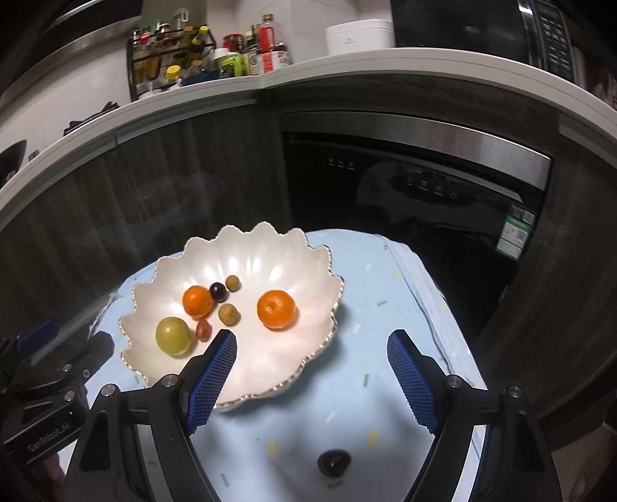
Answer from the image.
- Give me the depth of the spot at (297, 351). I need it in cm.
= 24.9
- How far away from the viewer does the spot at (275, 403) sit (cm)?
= 21.4
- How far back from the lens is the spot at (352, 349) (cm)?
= 25.8
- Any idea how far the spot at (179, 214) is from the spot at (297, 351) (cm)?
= 45.6
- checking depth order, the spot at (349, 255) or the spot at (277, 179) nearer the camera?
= spot at (349, 255)
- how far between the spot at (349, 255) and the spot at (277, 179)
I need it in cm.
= 40.1
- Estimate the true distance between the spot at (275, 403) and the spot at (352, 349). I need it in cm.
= 10.4
